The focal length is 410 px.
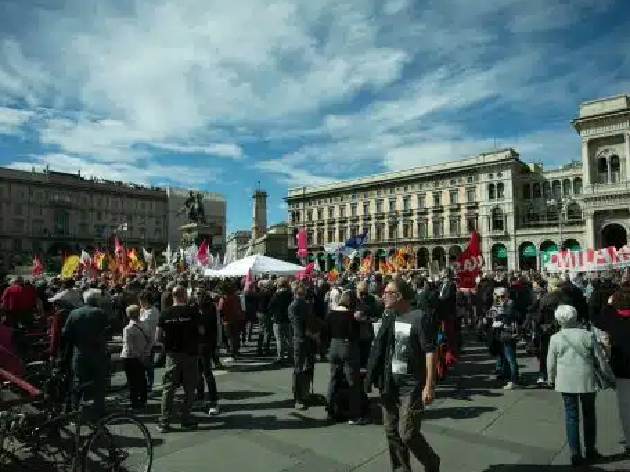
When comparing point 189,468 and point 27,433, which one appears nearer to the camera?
point 27,433

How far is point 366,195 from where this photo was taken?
234 feet

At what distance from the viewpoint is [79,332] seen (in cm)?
571

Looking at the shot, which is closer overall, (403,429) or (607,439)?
(403,429)

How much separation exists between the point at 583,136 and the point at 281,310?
153 ft

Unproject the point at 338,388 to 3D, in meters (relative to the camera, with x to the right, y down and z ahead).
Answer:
(0.37, 2.30, 6.17)

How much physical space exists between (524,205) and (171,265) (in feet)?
158

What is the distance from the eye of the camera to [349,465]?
180 inches

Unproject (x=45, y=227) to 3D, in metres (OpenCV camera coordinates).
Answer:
(-45.29, -1.36, 73.18)

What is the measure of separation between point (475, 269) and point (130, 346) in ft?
34.0

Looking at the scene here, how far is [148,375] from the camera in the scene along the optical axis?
8.18 metres

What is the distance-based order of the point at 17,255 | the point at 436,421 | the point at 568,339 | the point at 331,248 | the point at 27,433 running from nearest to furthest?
the point at 27,433 < the point at 568,339 < the point at 436,421 < the point at 331,248 < the point at 17,255

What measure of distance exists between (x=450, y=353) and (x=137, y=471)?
5.92 m

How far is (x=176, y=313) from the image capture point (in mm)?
6142

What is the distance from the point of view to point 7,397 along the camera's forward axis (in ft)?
13.0

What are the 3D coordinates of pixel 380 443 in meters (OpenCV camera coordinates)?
(0.84, 2.63, 5.13)

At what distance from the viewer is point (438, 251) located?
62563 millimetres

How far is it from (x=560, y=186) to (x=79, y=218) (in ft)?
257

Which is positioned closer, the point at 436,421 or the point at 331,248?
the point at 436,421

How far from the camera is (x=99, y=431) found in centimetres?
398

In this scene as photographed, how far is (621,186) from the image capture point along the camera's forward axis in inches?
1562

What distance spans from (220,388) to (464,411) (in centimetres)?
467

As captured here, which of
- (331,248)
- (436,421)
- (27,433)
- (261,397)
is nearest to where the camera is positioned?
(27,433)
